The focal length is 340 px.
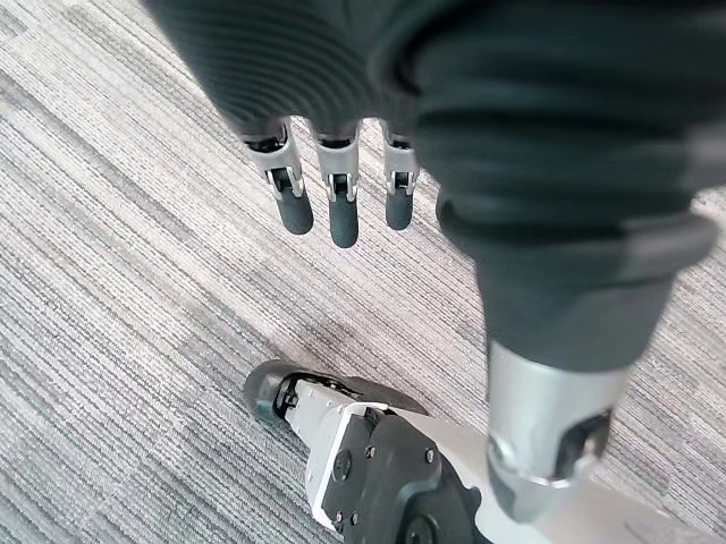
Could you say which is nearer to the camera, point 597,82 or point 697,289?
point 597,82

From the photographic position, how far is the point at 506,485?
76 mm

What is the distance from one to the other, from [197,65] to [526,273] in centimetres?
7.1

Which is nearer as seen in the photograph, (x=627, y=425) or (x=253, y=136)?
(x=253, y=136)

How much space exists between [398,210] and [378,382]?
0.269 m

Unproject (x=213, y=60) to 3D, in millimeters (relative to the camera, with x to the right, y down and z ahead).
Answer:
(-29, -41, 63)

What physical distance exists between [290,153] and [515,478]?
0.126 metres

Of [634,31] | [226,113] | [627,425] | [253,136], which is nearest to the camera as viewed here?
[634,31]

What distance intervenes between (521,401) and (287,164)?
0.386 ft

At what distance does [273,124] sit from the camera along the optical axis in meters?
0.097

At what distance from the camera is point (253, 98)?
7.3 centimetres

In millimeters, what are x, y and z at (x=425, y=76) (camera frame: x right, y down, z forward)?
(7, -29, 48)

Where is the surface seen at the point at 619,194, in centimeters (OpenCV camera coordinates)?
(3.1, -1.1, 4.3)

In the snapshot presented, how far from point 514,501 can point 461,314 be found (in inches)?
14.27

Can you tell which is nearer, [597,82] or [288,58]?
[597,82]

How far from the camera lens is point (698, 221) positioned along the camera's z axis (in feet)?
0.150

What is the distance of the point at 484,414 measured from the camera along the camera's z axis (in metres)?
0.398

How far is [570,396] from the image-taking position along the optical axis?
0.060 metres

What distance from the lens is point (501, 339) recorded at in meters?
0.062

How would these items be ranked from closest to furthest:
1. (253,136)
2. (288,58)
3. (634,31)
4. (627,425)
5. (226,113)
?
(634,31), (288,58), (226,113), (253,136), (627,425)

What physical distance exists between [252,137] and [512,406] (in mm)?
105

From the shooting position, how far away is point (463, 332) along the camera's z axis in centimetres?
42.4

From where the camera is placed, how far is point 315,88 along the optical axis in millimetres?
67
